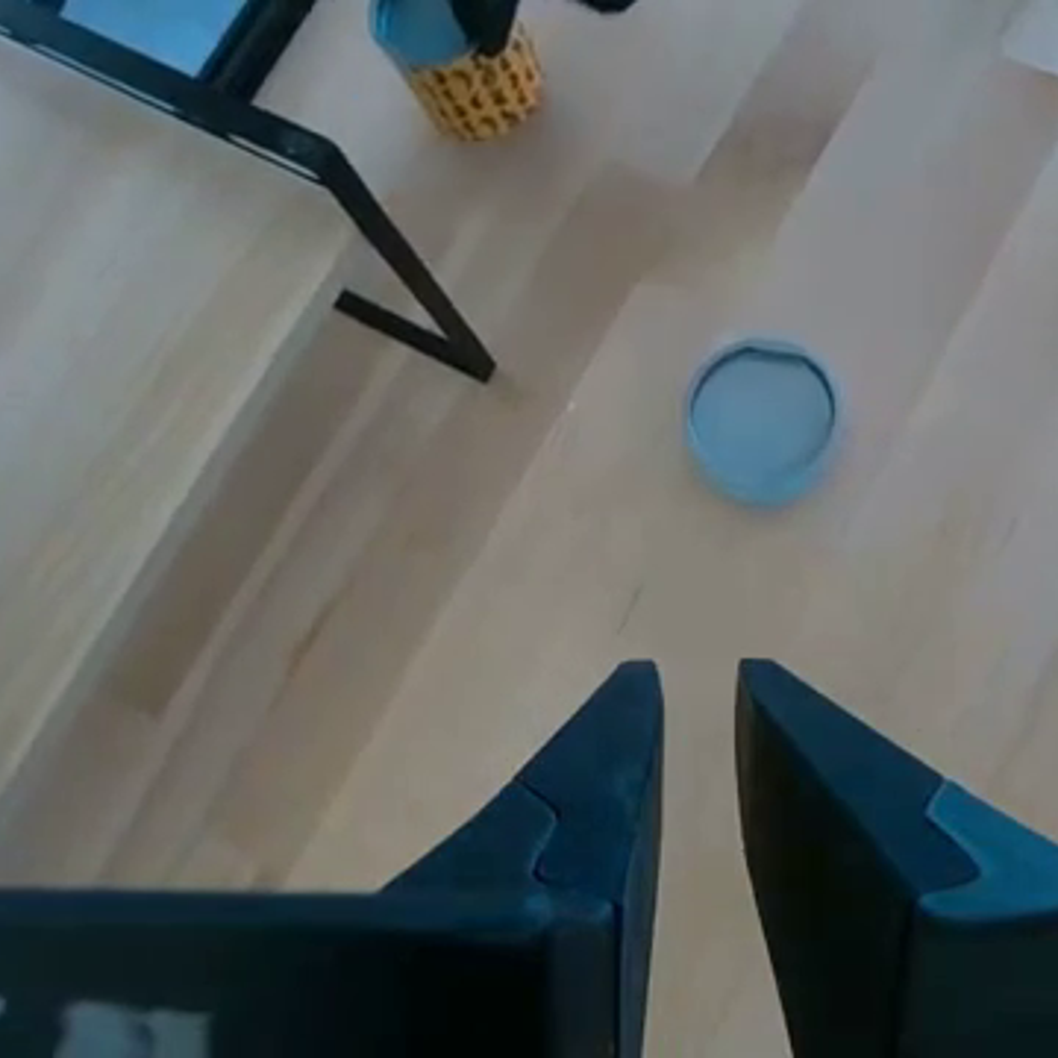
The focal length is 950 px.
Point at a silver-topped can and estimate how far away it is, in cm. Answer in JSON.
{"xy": [762, 421], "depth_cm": 40.1}
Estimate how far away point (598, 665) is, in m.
0.42
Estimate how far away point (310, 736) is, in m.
0.43
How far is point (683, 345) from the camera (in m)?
0.44
